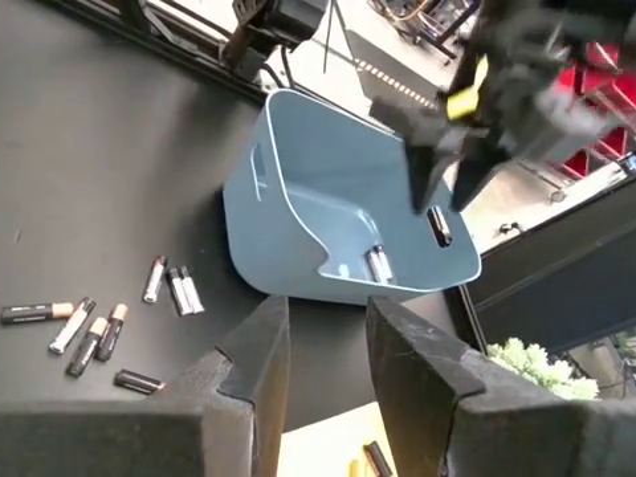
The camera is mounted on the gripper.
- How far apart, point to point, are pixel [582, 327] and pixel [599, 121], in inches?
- The distance is about 55.9 inches.
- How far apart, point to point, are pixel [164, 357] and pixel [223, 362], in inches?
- The distance is about 11.5 inches.
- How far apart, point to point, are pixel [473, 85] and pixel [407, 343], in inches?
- The distance is about 12.5 inches.
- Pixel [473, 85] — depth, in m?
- It's 0.343 meters away.
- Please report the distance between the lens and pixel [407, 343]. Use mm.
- It's 77 millimeters away.
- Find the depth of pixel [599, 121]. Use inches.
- Roughly 12.4 inches.
